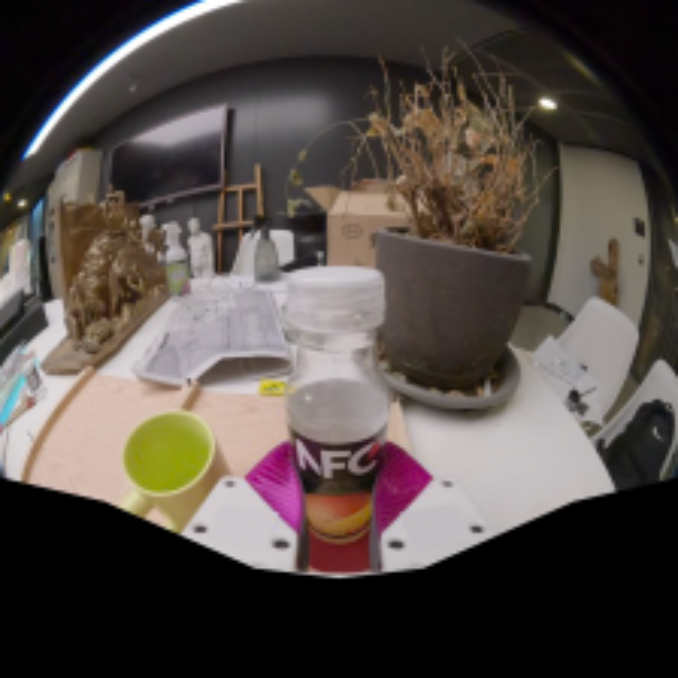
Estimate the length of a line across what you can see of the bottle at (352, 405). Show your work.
Real size ≈ 4.0 cm
Edge pixels: (289, 405), (388, 405)
Apparent size = 388 − 289 = 99 px
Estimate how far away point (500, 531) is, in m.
0.157
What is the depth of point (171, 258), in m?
0.591
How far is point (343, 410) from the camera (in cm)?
9.6
